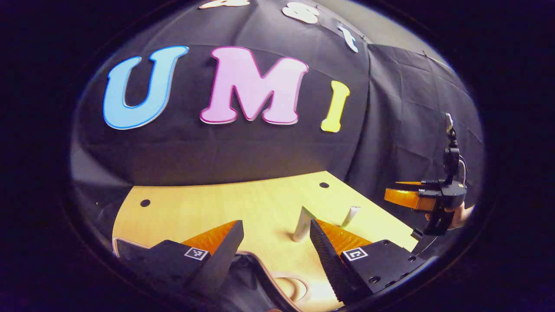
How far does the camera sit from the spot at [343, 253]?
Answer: 2.3 inches
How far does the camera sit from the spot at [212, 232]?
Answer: 3.8 inches
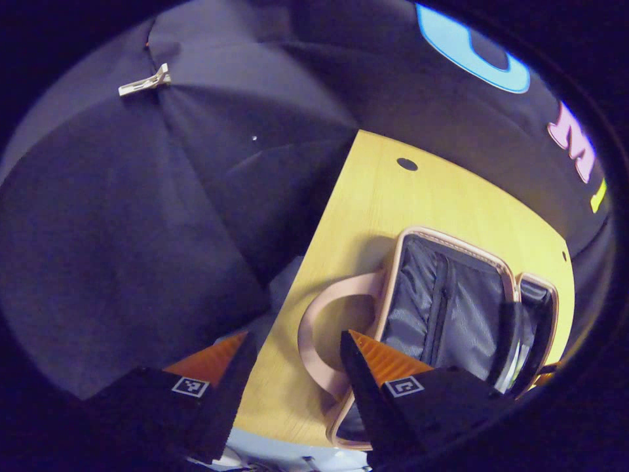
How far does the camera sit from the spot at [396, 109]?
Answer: 16.1 inches
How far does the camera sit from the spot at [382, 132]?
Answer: 20.1 inches
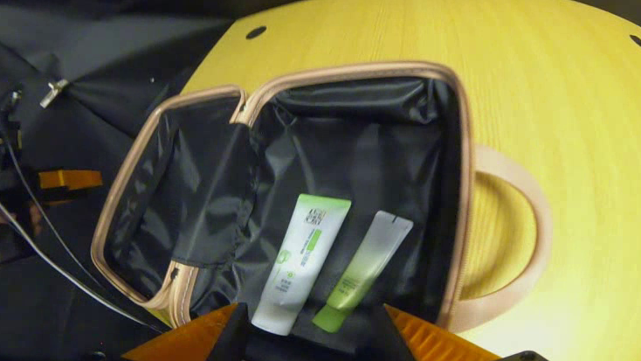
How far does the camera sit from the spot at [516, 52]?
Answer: 10.8 inches
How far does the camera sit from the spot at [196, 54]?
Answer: 24.6 inches
